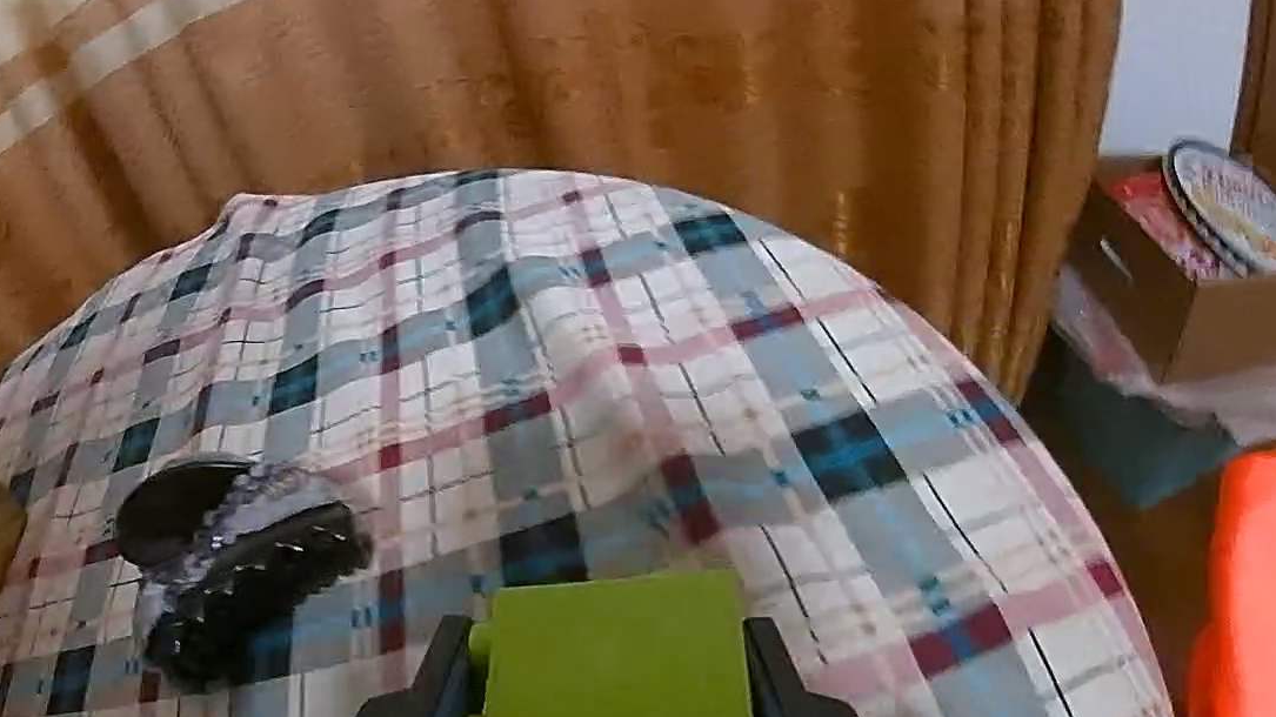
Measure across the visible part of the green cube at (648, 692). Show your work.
True size: about 3.7 cm
Opposite edges: (482, 709), (748, 683)
Size in the image = sqrt((748 - 482)^2 + (709 - 683)^2) = 267 px
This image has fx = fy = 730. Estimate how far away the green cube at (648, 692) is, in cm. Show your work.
Distance = focal length * true size / size in the image = 730 * 3.7 / 267 = 10.1 cm
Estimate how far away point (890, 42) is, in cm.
52.3
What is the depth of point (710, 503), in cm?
16.5
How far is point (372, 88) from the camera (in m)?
0.45
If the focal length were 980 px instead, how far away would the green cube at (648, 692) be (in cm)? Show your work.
Distance = focal length * true size / size in the image = 980 * 3.7 / 267 = 13.6 cm
